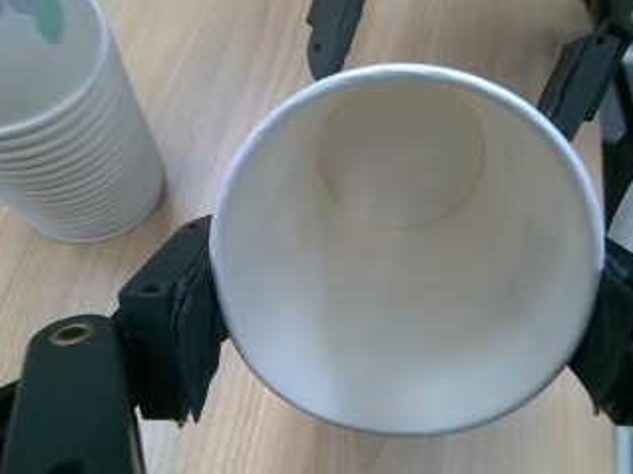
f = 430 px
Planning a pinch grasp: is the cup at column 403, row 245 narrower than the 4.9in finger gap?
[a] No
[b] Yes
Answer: b
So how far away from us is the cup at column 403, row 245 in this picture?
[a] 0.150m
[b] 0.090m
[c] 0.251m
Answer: a
